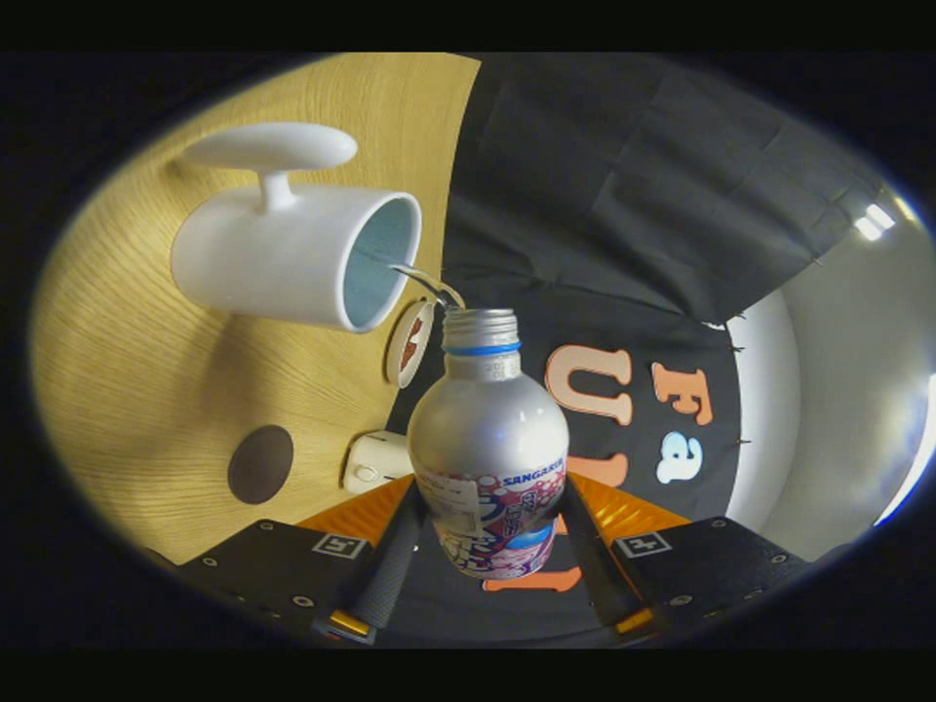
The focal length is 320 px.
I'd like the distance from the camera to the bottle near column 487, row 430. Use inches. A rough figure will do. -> 4 inches, roughly.
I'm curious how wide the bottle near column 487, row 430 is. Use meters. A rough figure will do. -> Something like 0.06 meters.
